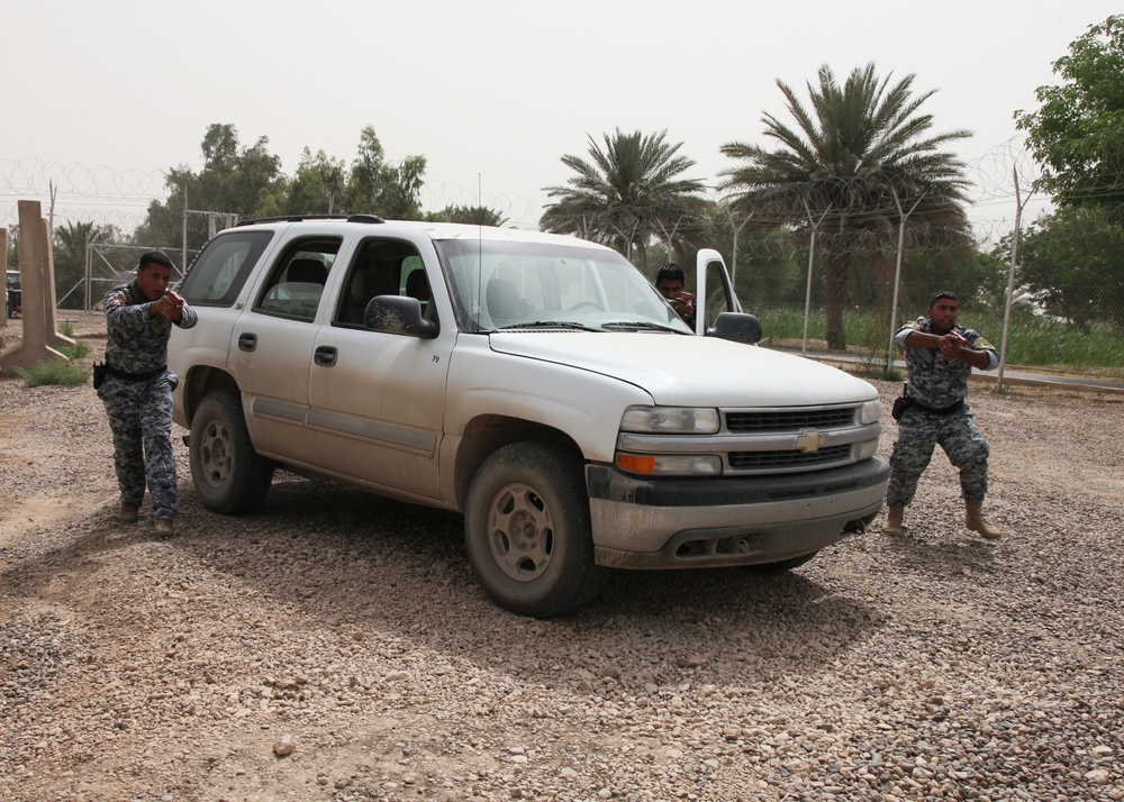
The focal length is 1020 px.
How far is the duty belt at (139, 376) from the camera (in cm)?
600.4
